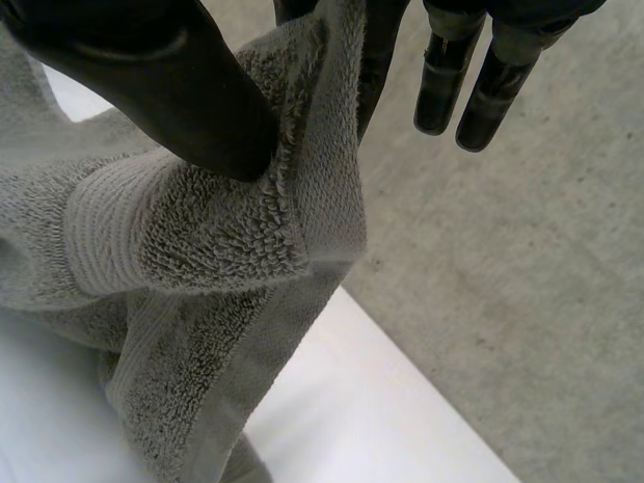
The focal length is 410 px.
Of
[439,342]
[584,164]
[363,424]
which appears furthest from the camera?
[439,342]

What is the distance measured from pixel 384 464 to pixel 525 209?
39.6 cm

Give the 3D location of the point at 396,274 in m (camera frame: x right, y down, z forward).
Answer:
(0.123, 0.055, 0.686)

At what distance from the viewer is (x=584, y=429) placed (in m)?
0.57

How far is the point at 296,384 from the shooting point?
0.47 meters

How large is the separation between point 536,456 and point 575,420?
0.263ft

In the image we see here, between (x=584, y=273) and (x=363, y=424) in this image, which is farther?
(x=584, y=273)

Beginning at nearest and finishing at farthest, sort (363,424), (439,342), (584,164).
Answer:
(363,424) < (584,164) < (439,342)

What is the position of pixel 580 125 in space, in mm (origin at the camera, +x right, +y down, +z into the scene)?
(354, -160, 561)

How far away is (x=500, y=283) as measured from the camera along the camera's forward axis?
2.016 feet

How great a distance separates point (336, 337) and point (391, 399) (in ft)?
0.36

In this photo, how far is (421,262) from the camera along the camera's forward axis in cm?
66.6

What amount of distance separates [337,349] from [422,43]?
1.623ft

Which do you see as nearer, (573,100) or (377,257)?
(573,100)

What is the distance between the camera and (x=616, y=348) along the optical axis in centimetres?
55.3

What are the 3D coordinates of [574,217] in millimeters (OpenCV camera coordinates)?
(350, -33, 568)

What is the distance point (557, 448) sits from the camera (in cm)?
58.9

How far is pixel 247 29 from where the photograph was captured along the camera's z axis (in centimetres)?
80.2

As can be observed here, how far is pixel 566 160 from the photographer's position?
57.0cm

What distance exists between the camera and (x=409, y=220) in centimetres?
67.3

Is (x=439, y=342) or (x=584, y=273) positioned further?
(x=439, y=342)

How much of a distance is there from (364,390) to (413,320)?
0.18 metres

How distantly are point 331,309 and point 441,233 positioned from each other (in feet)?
0.69
